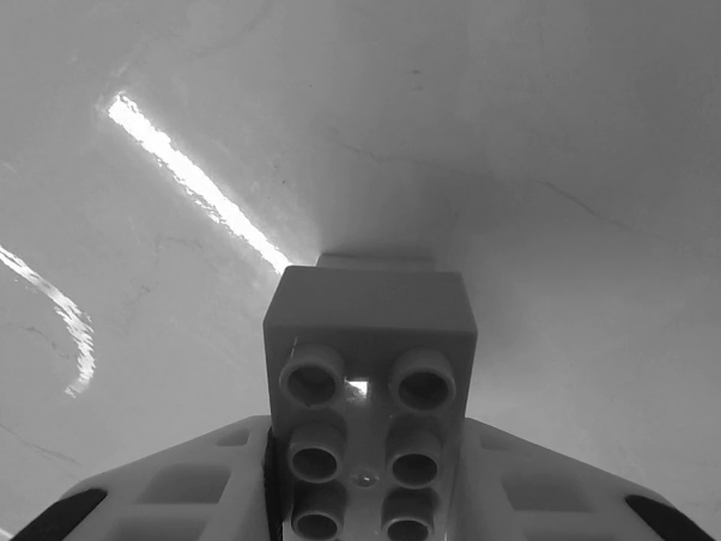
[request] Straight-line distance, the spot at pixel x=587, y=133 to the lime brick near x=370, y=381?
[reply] ~7.8 centimeters
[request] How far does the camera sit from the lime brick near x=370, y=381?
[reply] ~7.3 centimeters
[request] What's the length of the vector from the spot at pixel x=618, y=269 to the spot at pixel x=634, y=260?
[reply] ~0.4 centimeters
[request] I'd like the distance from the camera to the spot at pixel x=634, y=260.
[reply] ~12.1 centimeters
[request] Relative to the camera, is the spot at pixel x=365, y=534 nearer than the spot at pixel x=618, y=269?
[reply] Yep
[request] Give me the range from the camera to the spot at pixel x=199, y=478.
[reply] ~7.1 centimeters
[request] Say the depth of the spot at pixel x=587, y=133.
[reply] ~10.8 centimeters
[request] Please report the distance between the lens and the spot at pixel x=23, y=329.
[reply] ~14.7 centimeters
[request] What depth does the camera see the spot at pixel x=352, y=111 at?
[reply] ~11.0 centimeters
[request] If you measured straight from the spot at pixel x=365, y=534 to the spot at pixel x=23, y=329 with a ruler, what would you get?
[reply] ~12.8 centimeters
